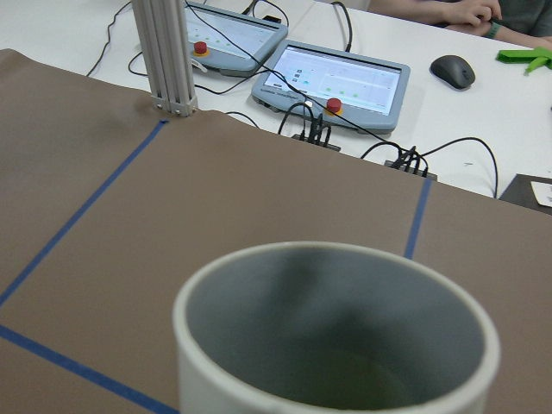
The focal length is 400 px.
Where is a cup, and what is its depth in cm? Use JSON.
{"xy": [294, 327], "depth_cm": 14.1}
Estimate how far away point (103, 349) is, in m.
0.399
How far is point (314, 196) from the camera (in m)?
0.537
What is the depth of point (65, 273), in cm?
45.1
